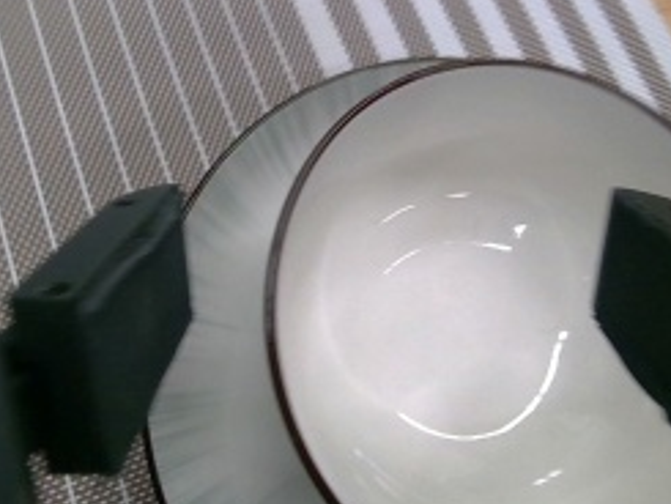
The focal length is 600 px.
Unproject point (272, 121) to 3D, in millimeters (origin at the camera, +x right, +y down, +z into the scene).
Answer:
(-18, -37, 168)

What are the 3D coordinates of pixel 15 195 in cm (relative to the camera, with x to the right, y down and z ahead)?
(-9.8, -1.7, 18.4)

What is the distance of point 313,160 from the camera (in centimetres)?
12.0

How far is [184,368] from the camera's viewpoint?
6.13 inches

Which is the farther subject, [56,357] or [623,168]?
[623,168]

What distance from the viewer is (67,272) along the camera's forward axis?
7.5 centimetres

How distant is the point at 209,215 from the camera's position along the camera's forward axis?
0.161 m

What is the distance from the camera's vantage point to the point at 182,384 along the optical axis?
0.505 ft

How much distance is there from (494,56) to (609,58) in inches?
1.96

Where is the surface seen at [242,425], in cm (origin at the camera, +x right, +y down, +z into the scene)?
(-2.5, 4.7, 16.5)

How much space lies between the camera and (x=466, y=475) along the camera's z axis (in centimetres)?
16.9

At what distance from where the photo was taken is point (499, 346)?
18.3cm

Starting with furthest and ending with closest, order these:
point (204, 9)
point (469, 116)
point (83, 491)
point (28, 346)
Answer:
1. point (204, 9)
2. point (83, 491)
3. point (469, 116)
4. point (28, 346)

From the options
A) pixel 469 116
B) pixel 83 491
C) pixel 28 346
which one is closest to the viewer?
pixel 28 346

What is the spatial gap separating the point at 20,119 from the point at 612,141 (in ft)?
0.576

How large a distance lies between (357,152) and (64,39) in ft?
0.423

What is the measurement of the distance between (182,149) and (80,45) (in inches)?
2.03

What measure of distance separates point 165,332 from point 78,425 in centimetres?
2.0

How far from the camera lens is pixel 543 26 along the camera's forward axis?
0.232 m

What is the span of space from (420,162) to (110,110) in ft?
0.359

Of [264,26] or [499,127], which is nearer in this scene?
[499,127]

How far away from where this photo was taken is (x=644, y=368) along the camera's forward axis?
3.55 inches

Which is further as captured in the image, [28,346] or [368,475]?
[368,475]
